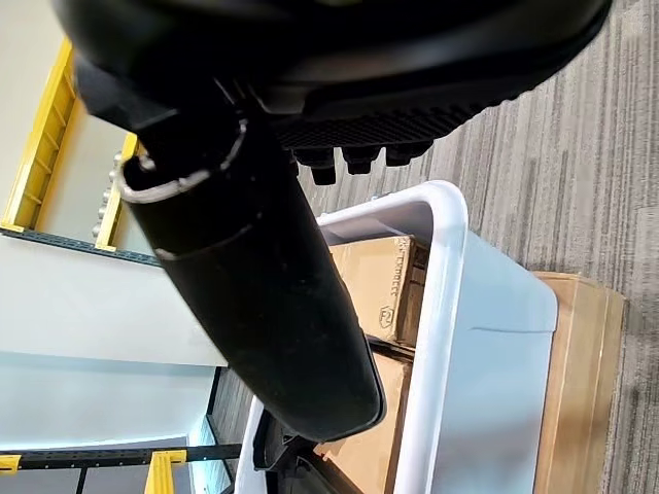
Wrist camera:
**Question:** Determine whether point <234, 300> is positioned farther from the camera than point <643, 43>.
**Answer:** Nope

**Question:** If I'm looking through this camera, how far away is point <578, 43>?
**Answer:** Approximately 1.8in

**Question:** Which one is closer to the lens, point <548, 265> or point <379, 419>, in this image?
**Answer:** Point <379, 419>

**Question:** Give the depth of point <312, 451> relative to the camera.
**Answer:** Approximately 18.9in

**Question:** What depth would a depth sensor at the camera report for point <534, 244>?
**Answer:** Approximately 25.9in

